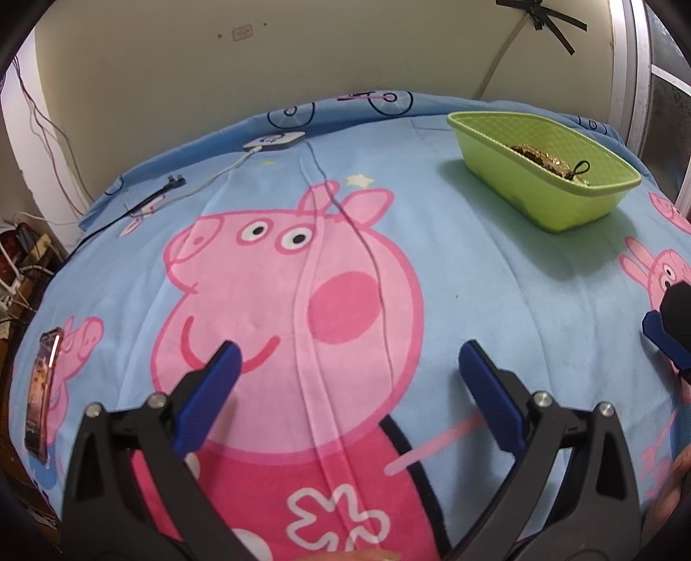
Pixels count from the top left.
- the spot at pixel (394,258) vs the spot at pixel (217,424) farther: spot at pixel (394,258)
- distance from camera to the spot at pixel (413,496) (cm): 7.7
- depth at the spot at pixel (335,451) (cm): 9.6
- camera depth of the spot at pixel (573,333) (cm): 10.7
- range to the spot at pixel (358,377) (cm): 11.9
- the spot at pixel (273,354) camera depth (cm): 13.3
